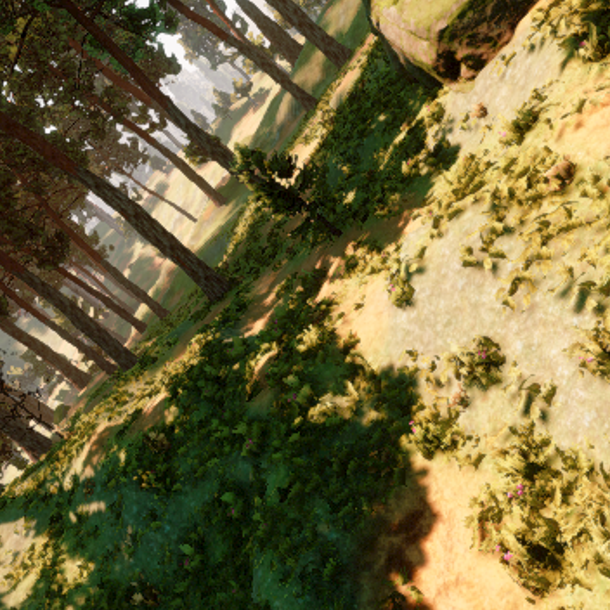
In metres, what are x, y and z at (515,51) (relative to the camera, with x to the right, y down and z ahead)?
(3.86, -4.77, 10.30)

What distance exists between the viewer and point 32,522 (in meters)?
16.1

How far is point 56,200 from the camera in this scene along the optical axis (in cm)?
5869

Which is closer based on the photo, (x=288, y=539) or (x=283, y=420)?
(x=288, y=539)

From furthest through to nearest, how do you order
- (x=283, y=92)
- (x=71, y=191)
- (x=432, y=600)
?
(x=71, y=191)
(x=283, y=92)
(x=432, y=600)

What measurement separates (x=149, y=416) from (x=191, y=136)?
10.9m

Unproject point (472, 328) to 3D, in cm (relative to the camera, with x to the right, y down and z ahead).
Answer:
(233, 26, 841)

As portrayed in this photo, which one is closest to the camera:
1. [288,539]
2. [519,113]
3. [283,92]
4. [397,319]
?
[519,113]

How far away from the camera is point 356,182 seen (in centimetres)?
1572

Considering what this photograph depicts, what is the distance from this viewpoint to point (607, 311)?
6465 mm

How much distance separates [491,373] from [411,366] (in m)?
1.52

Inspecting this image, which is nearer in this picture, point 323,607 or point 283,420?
point 323,607

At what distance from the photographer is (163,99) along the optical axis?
775 inches

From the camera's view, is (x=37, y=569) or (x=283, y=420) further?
(x=37, y=569)

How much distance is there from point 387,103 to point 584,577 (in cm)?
1250

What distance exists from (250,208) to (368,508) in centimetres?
2427

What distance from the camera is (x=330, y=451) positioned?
9684mm

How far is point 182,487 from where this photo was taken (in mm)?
12937

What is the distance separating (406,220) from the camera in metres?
12.4

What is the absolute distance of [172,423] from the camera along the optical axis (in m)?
14.0

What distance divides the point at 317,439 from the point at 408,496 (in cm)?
180

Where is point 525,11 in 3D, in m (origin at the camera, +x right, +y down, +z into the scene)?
(4.04, -5.48, 10.18)

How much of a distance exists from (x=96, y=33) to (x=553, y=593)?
66.9 feet
